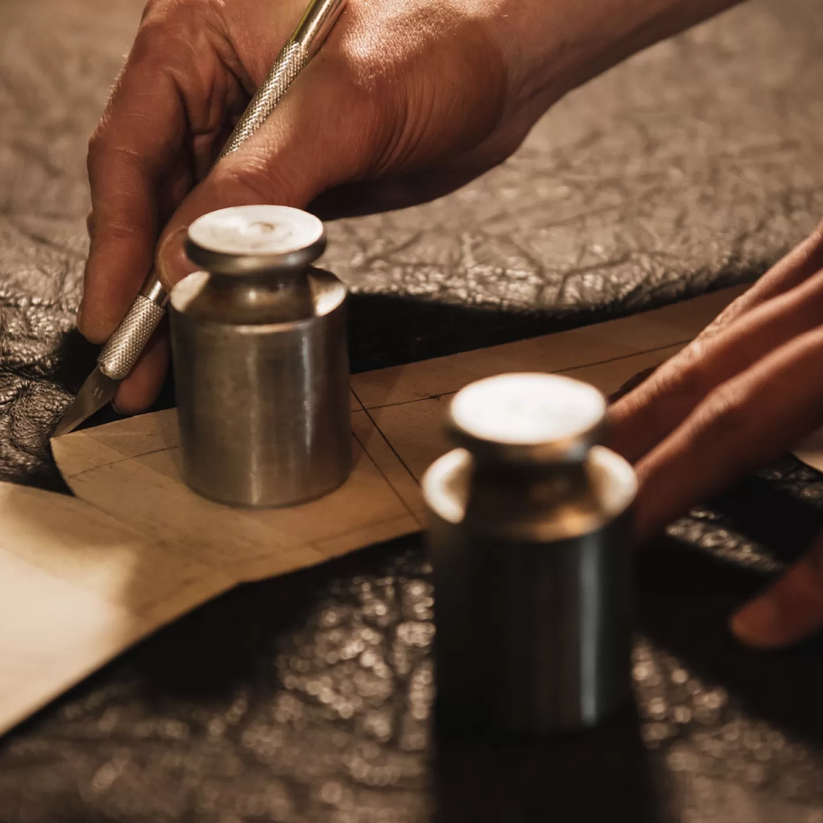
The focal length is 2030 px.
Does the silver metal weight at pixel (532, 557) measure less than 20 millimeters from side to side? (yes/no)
No.
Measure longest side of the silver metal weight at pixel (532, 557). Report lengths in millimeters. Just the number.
68
